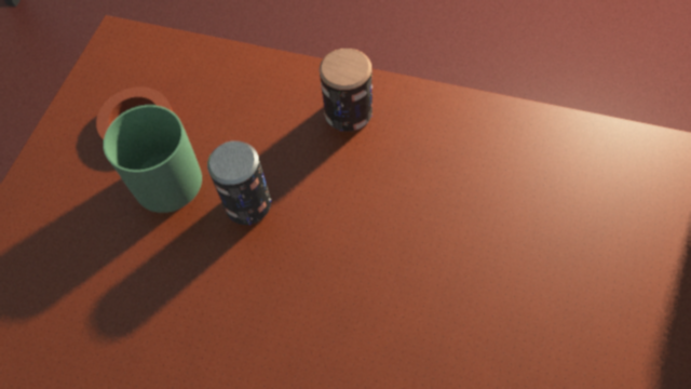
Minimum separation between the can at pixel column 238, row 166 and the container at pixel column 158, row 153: 4.4 centimetres
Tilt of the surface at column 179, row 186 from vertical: 1 degree
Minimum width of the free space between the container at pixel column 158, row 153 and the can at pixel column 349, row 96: 20.1 centimetres
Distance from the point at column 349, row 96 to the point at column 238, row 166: 19.6 centimetres
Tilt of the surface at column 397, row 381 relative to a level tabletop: 0 degrees
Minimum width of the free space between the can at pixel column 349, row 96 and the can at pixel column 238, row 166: 14.4 centimetres
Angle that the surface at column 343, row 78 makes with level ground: 0 degrees
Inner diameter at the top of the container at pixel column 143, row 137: 10.1 centimetres
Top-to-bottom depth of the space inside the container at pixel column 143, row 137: 11.1 centimetres
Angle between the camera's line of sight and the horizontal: 61 degrees
